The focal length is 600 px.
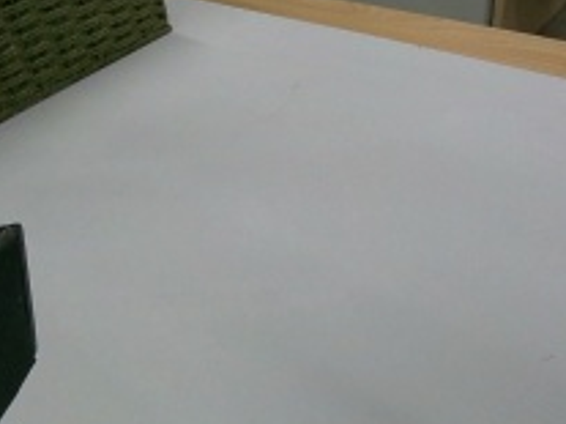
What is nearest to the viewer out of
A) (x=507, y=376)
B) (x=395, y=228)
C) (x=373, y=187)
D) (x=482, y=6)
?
(x=507, y=376)

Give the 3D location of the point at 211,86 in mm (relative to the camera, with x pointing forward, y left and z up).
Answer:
(460, 56, 98)

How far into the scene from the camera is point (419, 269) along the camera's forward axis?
0.295 m

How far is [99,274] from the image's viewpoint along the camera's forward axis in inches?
12.33

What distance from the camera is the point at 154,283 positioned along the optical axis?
1.000ft

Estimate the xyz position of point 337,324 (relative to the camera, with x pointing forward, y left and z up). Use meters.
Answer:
(0.275, -0.025, -0.051)

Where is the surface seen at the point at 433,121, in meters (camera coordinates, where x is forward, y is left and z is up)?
(0.390, -0.097, 0.058)

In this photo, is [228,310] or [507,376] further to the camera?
[228,310]

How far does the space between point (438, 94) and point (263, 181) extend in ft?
0.471

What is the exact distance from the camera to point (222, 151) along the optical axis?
389 mm

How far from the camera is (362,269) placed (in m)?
0.299

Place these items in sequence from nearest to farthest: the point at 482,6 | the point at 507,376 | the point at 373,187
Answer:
the point at 507,376 < the point at 373,187 < the point at 482,6

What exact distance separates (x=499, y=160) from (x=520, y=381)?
149mm

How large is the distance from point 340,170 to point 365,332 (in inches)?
4.75

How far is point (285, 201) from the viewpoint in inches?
13.61

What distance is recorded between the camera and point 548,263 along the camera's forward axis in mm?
288

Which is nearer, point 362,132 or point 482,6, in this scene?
point 362,132

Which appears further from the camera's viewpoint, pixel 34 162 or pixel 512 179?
pixel 34 162

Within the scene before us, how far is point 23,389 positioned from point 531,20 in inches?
66.91

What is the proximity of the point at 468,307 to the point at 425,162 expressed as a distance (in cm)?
11.1

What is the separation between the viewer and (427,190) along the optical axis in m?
0.339

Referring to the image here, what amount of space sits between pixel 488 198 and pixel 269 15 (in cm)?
30.9

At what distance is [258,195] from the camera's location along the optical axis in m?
0.351
